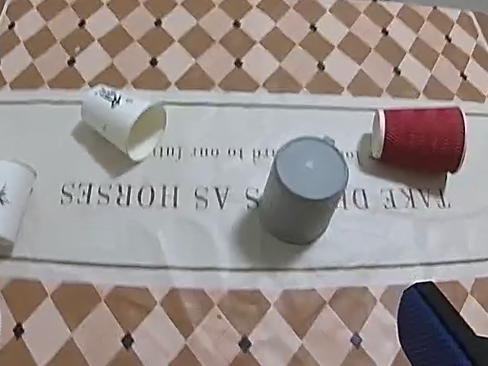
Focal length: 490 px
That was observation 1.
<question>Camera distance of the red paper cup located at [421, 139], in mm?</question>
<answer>539</answer>
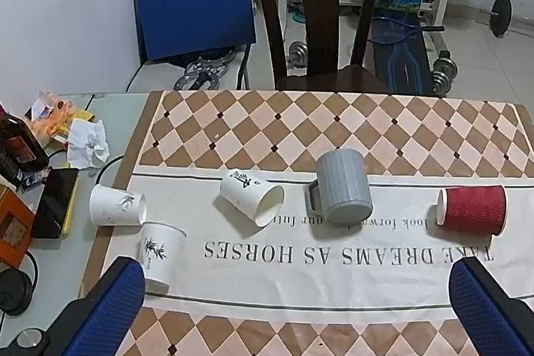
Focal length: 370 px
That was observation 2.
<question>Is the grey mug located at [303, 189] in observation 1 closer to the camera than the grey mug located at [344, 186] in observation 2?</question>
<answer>yep</answer>
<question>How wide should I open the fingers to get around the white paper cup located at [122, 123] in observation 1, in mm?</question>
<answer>63</answer>
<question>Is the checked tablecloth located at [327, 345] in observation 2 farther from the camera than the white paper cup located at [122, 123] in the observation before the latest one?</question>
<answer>nope</answer>
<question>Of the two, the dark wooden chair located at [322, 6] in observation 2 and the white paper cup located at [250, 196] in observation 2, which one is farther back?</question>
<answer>dark wooden chair</answer>
